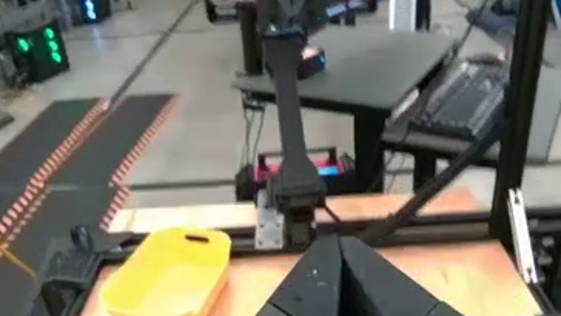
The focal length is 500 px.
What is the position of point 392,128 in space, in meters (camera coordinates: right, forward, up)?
(0.255, 1.134, 0.066)

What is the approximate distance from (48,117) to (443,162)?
3.349 meters

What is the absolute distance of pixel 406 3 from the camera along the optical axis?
1.634m

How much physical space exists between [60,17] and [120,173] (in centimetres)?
329.4

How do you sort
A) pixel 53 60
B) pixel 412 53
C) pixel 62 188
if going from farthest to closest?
pixel 53 60
pixel 62 188
pixel 412 53

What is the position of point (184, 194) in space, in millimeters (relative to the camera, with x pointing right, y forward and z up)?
(-503, 2634, -197)

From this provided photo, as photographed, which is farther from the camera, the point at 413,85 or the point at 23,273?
the point at 23,273

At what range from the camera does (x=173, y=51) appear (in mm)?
5006

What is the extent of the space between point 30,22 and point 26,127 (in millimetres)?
1506

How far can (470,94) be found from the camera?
1222mm

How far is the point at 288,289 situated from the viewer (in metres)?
0.078

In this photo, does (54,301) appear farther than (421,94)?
No

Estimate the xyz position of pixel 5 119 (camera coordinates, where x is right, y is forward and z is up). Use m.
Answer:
(-2.017, 3.721, 0.279)

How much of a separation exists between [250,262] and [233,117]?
263.2 centimetres

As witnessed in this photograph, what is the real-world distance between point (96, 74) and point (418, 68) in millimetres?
3860

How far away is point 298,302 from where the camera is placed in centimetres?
7.2

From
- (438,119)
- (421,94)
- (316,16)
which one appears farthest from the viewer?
(421,94)

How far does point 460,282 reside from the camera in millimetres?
785

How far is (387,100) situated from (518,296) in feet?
1.723

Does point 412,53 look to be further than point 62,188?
No

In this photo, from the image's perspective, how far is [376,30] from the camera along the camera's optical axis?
1644mm

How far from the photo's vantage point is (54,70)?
15.103 feet

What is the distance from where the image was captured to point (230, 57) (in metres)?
4.658
